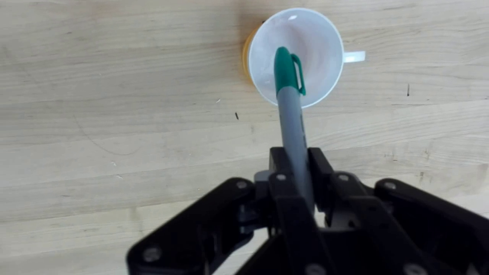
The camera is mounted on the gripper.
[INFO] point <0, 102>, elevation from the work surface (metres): 0.000
